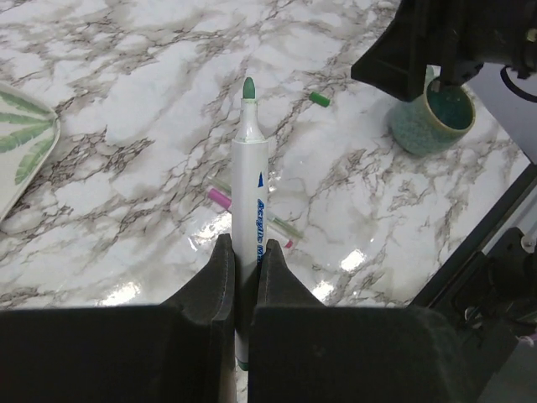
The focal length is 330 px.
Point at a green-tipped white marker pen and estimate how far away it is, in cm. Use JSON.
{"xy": [248, 146], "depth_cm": 10.2}
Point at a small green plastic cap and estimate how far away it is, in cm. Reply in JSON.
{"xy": [317, 98], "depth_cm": 50.0}
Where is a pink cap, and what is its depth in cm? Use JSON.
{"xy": [216, 196], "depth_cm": 41.1}
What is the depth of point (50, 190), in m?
0.36
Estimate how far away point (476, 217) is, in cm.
53.4
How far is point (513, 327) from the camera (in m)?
0.49
